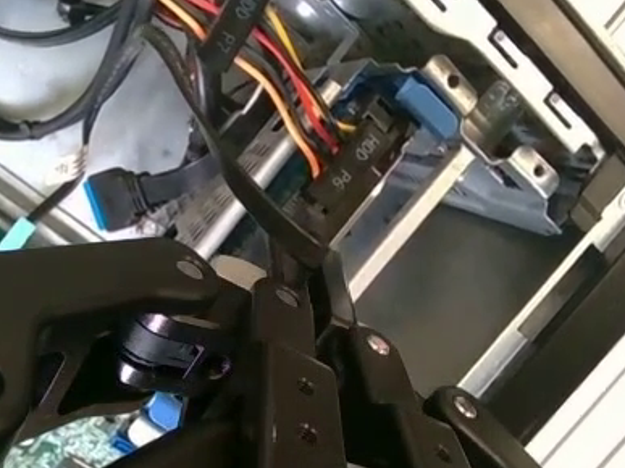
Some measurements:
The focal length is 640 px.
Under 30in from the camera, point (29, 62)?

Yes

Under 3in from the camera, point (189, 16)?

No

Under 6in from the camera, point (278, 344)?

Yes

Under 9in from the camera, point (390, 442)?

Yes

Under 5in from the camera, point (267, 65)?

No

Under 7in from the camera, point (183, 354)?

Yes

